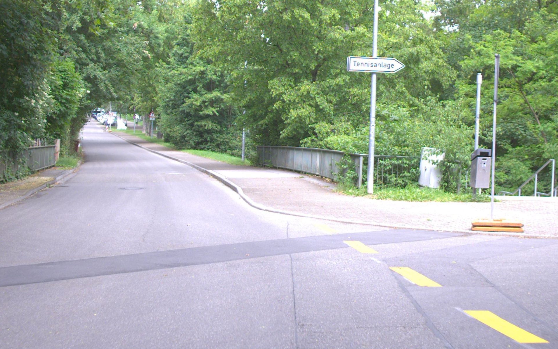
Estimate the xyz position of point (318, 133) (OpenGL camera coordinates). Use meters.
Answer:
(1.57, 1.65, -40.14)

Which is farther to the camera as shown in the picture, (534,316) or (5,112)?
(5,112)

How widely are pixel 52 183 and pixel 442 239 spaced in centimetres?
1657

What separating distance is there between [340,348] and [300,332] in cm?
72

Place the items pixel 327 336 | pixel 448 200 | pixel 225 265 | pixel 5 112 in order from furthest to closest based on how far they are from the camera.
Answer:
pixel 5 112 → pixel 448 200 → pixel 225 265 → pixel 327 336

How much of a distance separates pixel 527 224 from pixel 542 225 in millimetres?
1069

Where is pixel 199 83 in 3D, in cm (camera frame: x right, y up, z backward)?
(-611, 698, -7710)

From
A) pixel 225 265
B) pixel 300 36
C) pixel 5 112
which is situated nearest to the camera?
pixel 225 265

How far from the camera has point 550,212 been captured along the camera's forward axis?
20.2 meters

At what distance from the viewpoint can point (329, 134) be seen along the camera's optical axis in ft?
126

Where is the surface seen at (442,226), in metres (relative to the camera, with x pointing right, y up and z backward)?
(2.86, -0.90, -17.53)

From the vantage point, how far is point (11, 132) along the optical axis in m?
28.1

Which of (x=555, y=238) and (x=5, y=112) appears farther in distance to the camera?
(x=5, y=112)

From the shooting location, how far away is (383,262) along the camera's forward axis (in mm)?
12703

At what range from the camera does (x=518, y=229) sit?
16926 mm

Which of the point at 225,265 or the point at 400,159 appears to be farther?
the point at 400,159

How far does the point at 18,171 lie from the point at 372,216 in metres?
14.4

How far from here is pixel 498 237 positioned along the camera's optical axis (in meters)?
16.2

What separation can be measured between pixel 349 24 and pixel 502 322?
117ft

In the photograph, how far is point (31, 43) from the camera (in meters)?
27.1

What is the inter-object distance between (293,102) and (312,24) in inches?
127

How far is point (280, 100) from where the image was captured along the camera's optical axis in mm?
42219

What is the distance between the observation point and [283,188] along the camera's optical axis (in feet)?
88.4
